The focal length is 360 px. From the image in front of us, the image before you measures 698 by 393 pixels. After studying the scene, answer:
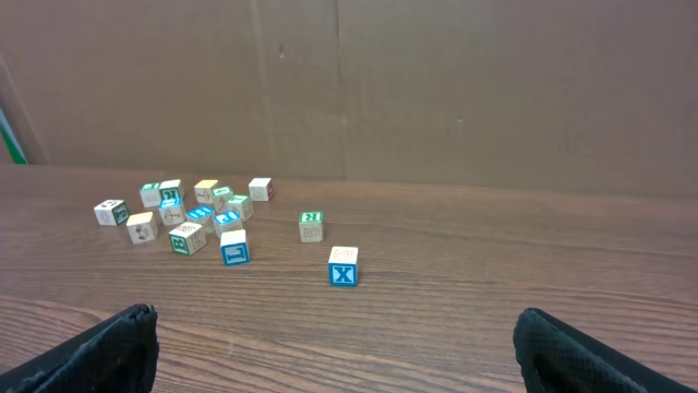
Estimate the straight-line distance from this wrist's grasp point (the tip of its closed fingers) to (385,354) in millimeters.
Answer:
236

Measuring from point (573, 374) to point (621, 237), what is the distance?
48.0cm

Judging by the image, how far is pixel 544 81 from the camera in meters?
0.511

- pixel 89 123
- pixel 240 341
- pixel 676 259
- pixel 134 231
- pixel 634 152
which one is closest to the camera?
pixel 240 341

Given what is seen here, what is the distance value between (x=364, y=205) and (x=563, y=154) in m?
0.320

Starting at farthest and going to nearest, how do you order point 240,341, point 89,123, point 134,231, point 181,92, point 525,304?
point 89,123 → point 181,92 → point 134,231 → point 525,304 → point 240,341

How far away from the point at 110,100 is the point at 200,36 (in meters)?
0.282

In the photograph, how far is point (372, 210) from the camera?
54.4 centimetres

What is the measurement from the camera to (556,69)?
0.500 metres

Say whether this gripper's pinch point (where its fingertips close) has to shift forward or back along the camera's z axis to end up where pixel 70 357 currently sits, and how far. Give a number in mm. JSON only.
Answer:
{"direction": "back", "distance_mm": 29}

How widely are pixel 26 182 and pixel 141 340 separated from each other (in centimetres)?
87.6

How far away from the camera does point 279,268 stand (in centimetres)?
42.3

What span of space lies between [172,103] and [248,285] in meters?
0.469

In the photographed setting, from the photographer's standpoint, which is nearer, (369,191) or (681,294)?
(681,294)

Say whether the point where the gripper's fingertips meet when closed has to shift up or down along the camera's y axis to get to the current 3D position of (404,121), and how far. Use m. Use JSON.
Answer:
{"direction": "up", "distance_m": 0.156}

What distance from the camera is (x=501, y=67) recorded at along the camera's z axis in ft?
1.694

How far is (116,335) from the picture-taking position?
0.078 m

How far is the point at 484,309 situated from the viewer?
0.346m

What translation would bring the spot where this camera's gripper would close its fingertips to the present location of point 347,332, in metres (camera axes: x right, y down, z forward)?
(0.002, 0.093, 0.234)

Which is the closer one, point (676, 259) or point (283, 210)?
point (676, 259)

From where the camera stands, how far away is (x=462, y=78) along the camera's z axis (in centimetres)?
53.6

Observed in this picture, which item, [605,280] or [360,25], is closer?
[605,280]

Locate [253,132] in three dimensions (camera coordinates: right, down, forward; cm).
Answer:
(-17.3, -11.7, 66.7)

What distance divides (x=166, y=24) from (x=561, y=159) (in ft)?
2.317

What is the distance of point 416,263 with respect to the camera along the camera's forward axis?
1.367 ft

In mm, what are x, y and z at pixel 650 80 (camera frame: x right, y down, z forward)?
(417, -157, 479)

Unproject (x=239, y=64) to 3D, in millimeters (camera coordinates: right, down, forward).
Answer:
(-186, -227, 616)
